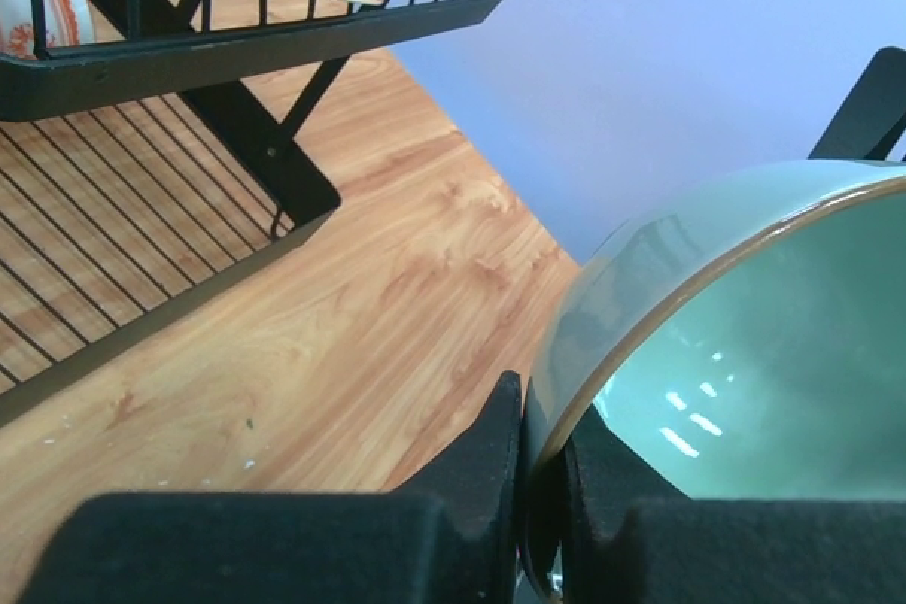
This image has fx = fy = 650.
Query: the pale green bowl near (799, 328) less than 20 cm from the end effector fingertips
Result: yes
